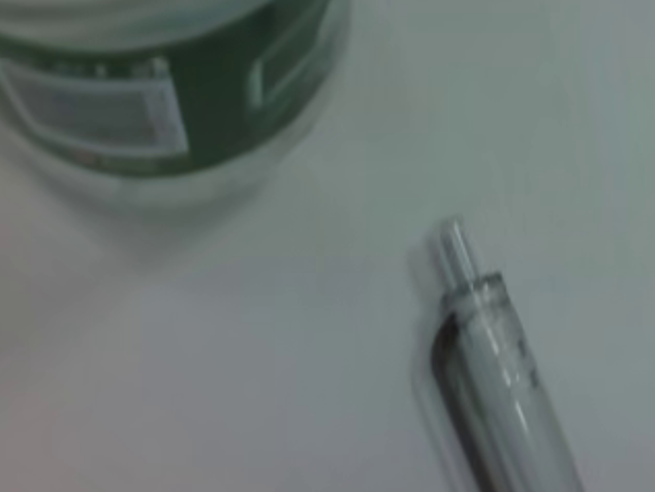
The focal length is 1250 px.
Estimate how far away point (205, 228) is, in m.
0.208
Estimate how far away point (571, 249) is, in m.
0.213
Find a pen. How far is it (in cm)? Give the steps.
Pixel: (501, 414)
Edge pixels: (470, 466), (560, 431)
Size in pixels = sqrt((560 - 470)^2 + (466 - 431)^2) = 97 px
Actual size ≈ 1.5 cm
Depth = focal length * actual size / size in pixels = 1250 * 1.5 / 97 = 19.3 cm
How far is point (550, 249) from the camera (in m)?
0.212
